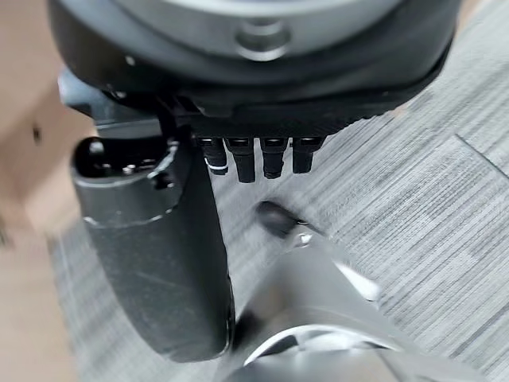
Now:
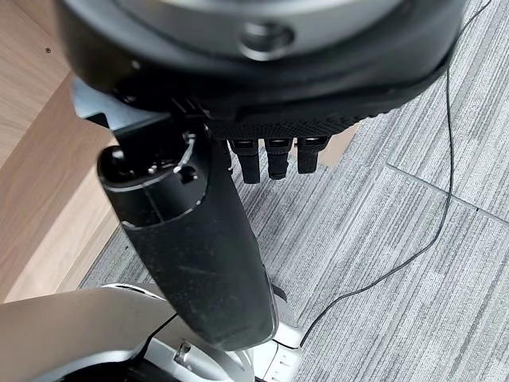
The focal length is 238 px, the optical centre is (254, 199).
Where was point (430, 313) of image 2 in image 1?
[448, 292]
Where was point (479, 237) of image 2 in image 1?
out of view
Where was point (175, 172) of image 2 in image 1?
moved
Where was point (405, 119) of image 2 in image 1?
[491, 95]
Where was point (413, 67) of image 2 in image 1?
on the gripper
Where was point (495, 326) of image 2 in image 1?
out of view
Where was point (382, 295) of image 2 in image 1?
[402, 260]
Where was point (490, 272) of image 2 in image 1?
out of view
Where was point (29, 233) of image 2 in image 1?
hidden
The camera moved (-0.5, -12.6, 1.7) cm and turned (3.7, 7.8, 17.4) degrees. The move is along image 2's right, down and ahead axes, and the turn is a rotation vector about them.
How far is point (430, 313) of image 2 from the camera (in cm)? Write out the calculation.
Same point in image 1: (448, 292)
Lens distortion: small
Corrected for the turn = (448, 292) rotated by (-3.7, -7.8, -17.4) degrees = (421, 246)
Parallax in y = 246 − 313 = -67 px
Pixels from centre = 246 − 199 = 47 px
Depth = (focal length × move down − pixels from centre × move ahead) ÷ parallax = (238 × (-12.6) − 47 × 1.7) ÷ (-67) = (-2998.8 − 79.9) ÷ (-67) = -3078.7 ÷ (-67) = 46.0 cm
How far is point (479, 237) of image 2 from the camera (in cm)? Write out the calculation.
Same point in image 1: out of view, so can't triangulate
Depth by eye ≈ 47.6 cm
